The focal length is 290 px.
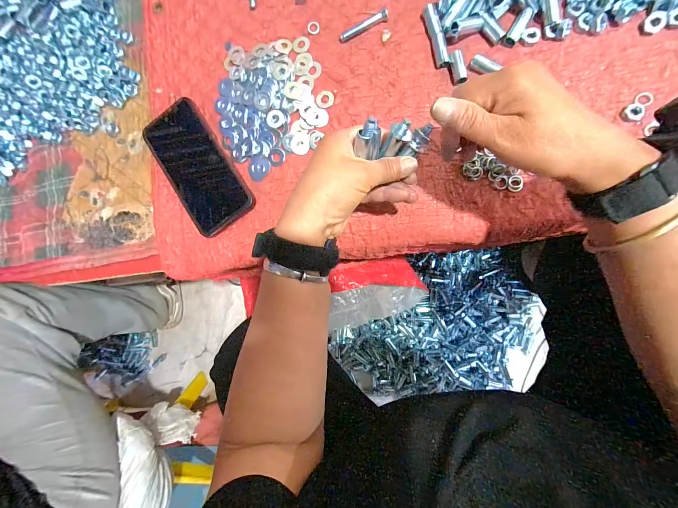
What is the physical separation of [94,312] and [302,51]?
641 millimetres

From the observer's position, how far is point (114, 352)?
2.861ft

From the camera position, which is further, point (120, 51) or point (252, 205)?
point (120, 51)

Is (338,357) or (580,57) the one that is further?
(338,357)

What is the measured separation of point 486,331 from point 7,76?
948 mm

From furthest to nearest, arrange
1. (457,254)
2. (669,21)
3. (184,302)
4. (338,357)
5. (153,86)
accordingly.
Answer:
(184,302) → (338,357) → (457,254) → (153,86) → (669,21)

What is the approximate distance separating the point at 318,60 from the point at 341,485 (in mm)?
449

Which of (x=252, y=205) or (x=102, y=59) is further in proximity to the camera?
(x=102, y=59)

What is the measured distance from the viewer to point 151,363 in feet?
2.887

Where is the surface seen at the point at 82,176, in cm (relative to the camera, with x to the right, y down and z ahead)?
(-35.2, -10.6, 40.0)

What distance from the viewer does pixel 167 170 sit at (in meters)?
0.362

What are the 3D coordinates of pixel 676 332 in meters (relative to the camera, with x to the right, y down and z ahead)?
(0.232, 0.054, 0.201)

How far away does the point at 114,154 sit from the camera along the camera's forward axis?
39.5 centimetres

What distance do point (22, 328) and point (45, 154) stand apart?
11.51 inches

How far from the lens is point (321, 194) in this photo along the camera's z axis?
0.232 metres

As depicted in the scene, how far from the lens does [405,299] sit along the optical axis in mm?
618

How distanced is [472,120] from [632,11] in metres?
0.264

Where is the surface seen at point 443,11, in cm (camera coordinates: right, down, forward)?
(11.4, -26.7, 32.1)

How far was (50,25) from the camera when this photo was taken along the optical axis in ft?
1.335

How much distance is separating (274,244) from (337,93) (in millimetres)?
216

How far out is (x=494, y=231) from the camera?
0.320 metres

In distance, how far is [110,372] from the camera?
35.12 inches

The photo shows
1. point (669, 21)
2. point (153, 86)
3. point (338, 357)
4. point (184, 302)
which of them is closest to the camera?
point (669, 21)
